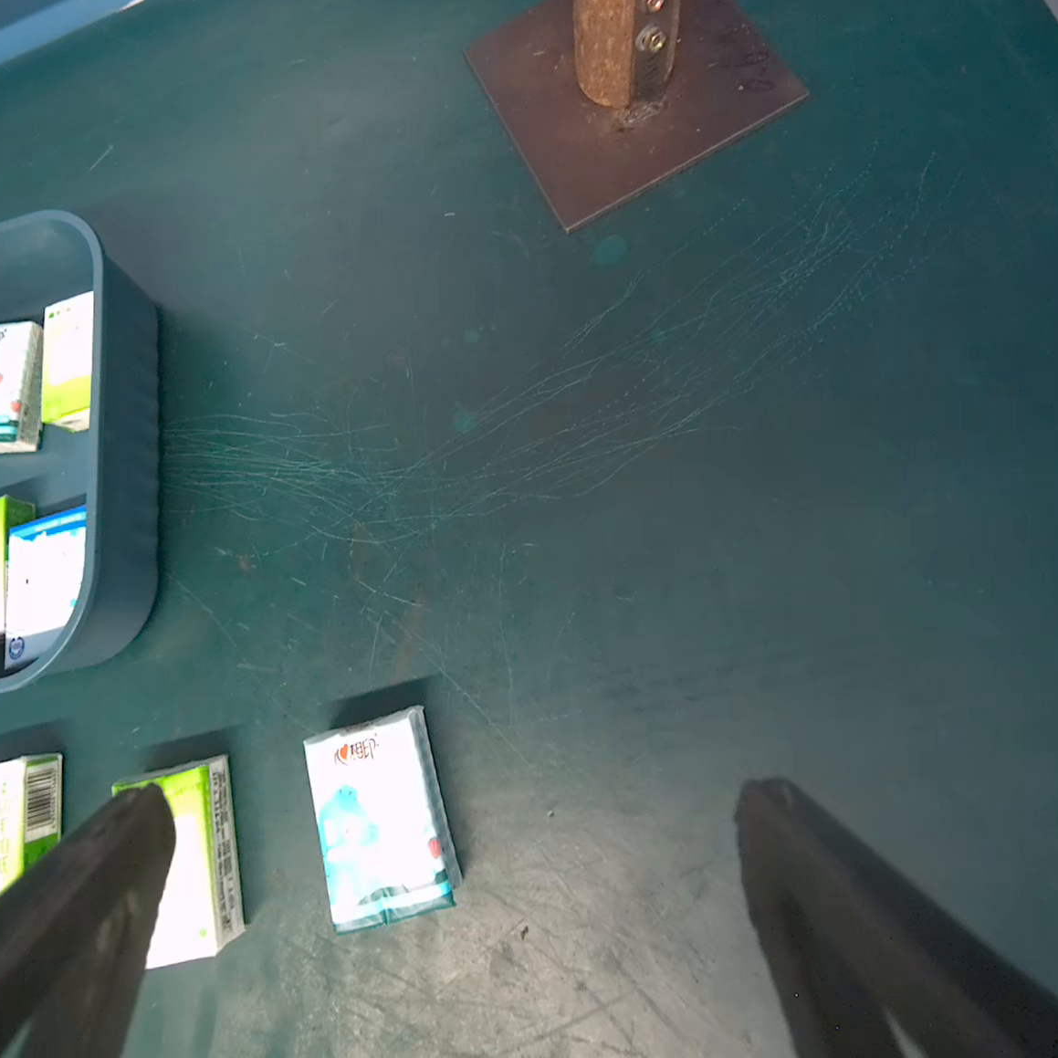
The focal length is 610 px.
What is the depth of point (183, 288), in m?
0.40
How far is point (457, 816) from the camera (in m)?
0.29
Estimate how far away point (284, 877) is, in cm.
29.9
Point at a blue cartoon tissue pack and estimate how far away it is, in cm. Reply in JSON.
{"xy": [371, 767], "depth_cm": 27.5}
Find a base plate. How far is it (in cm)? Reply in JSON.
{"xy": [602, 154], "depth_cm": 35.6}
